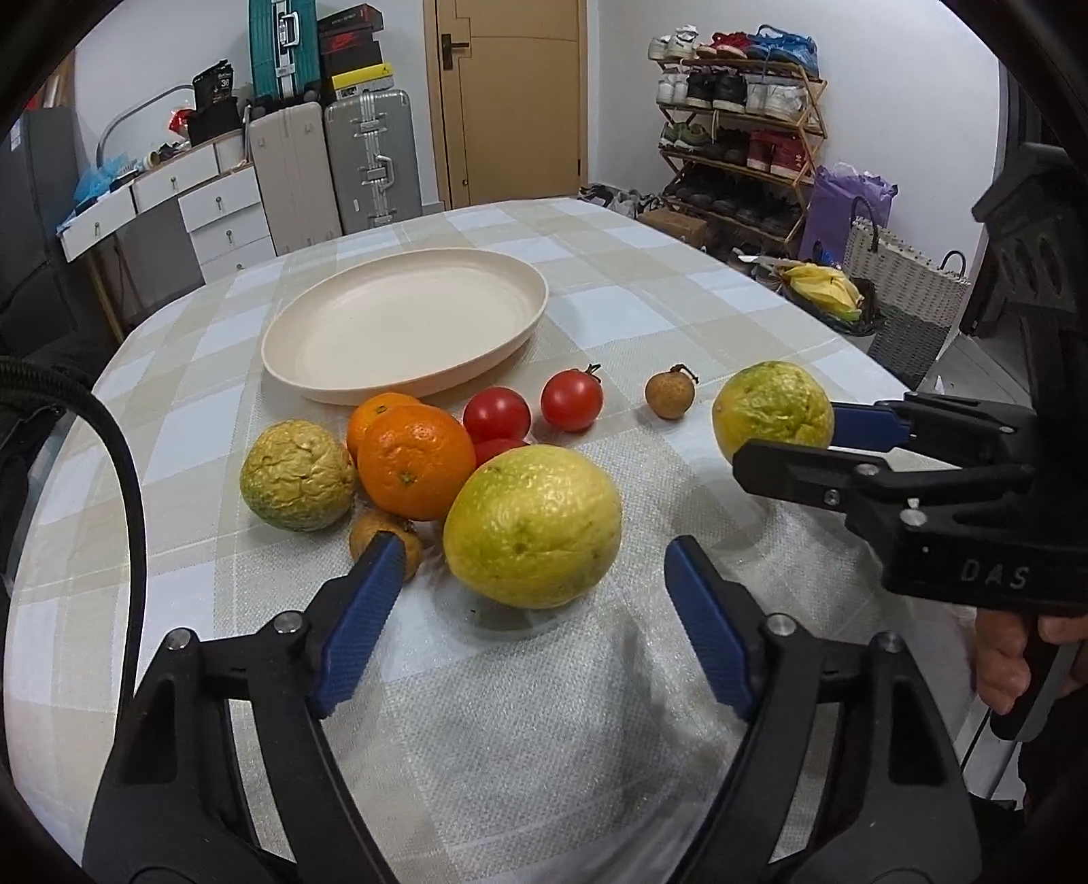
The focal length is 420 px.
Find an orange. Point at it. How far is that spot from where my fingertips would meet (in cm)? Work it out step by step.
Where the fingertips would meet: at (533, 533), depth: about 13.1 cm
Orange: at (417, 458), depth: about 13.1 cm
Forward = object depth - fingertip depth = 13.1 - 13.1 = 0.0 cm
Right of the fingertips: about -3.8 cm
Down from the fingertips: about -2.4 cm
Distance = sqrt(forward^2 + right^2 + down^2) = sqrt(0.0^2 + (-3.8)^2 + (-2.4)^2) = 4.5 cm
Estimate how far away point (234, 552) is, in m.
0.15
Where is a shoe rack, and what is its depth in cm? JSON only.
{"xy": [810, 127], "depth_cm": 94.7}
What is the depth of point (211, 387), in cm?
24.8
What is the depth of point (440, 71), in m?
1.60
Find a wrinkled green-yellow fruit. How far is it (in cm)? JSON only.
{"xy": [296, 470], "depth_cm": 13.7}
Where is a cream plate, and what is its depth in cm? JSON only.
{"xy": [417, 324], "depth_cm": 28.3}
